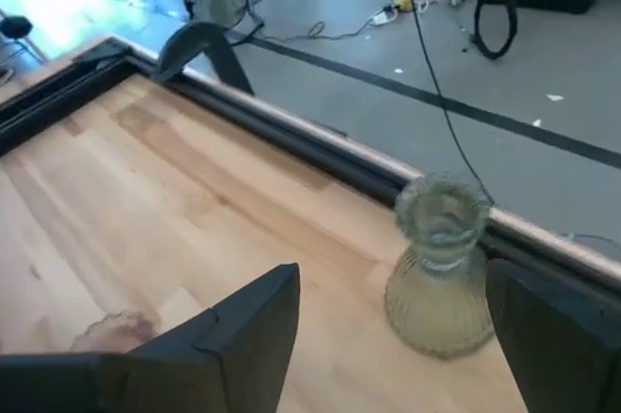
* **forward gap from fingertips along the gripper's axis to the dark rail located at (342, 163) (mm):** 187
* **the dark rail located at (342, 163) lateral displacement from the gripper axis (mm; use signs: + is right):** -25
